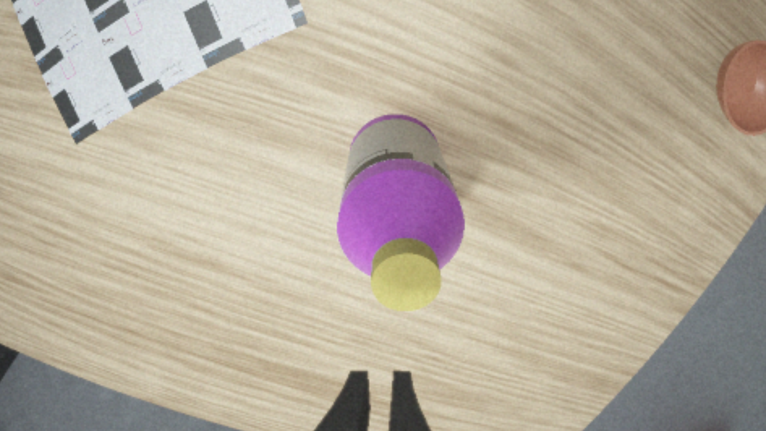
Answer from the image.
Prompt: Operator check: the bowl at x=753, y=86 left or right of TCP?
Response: Right

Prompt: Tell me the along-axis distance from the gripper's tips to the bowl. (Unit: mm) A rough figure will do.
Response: 222 mm

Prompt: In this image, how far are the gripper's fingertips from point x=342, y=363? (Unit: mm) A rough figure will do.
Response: 306 mm

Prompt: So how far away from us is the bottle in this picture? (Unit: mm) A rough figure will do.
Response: 208 mm

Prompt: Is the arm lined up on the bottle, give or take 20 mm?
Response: No

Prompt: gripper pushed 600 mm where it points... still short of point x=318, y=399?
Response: No

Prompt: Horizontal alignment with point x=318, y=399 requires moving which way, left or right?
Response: Left

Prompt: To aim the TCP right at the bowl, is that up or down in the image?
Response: Up

